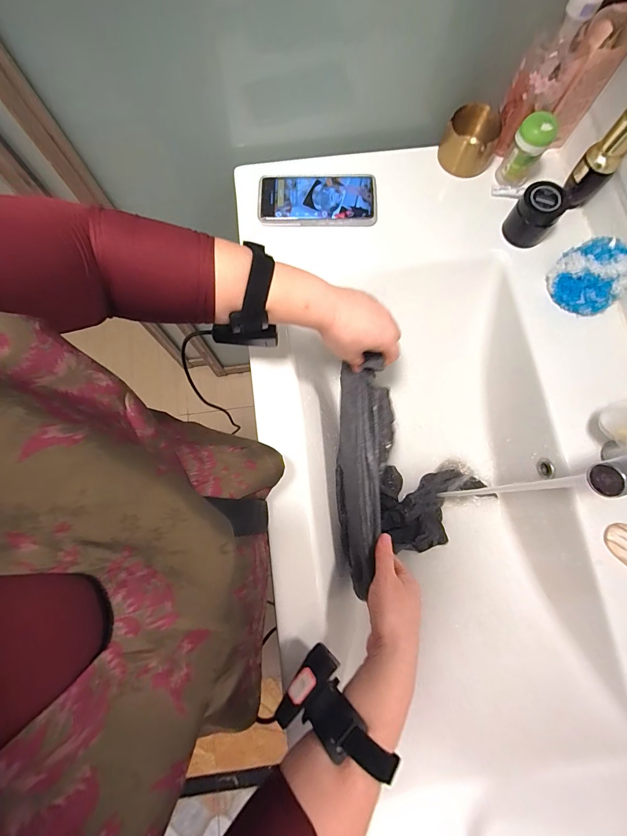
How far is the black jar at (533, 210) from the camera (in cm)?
49.1
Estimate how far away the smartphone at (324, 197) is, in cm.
50.6
